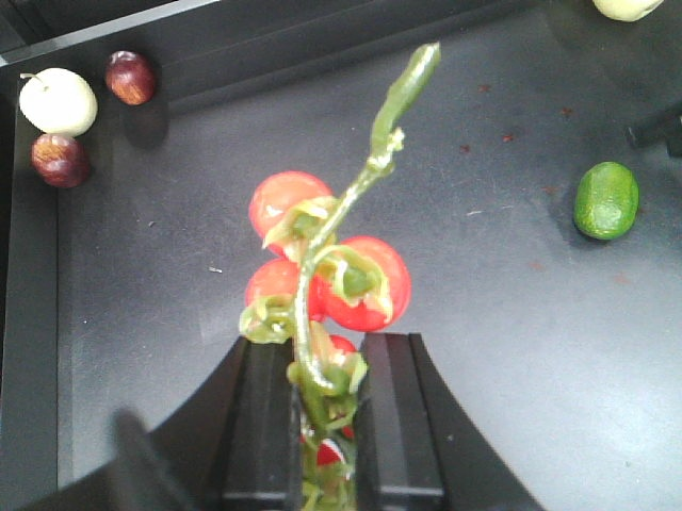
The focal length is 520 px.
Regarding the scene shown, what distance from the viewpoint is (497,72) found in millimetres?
629

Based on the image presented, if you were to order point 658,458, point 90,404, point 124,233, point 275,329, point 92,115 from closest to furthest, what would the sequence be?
point 275,329 < point 658,458 < point 90,404 < point 124,233 < point 92,115

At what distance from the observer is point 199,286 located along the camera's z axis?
0.549 m

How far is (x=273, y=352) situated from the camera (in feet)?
0.345

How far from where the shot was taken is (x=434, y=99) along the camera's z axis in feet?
2.046

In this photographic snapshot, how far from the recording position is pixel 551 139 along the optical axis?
22.47 inches

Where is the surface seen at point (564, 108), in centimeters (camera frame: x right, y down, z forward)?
(26.4, -13.9, 58.9)

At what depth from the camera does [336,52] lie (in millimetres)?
685

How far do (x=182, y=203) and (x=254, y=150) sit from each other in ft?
0.343

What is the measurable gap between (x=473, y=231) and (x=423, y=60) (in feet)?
1.454

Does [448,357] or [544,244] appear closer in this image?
[448,357]

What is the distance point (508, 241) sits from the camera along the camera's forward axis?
0.520 m

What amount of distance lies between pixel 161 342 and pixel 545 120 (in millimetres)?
471

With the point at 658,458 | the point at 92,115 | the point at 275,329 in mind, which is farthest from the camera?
the point at 92,115

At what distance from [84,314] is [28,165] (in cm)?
21.1

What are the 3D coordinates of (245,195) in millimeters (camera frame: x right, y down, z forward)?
(-92, -43, 599)

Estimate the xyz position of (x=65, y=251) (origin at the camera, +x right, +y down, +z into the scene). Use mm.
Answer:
(-293, 21, 598)

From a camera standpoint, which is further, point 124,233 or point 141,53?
point 141,53

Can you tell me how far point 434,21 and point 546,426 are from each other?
502mm

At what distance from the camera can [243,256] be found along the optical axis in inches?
22.04

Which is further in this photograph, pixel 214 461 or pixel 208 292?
pixel 208 292

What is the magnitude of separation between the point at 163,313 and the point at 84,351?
84mm

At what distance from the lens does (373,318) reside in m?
0.121
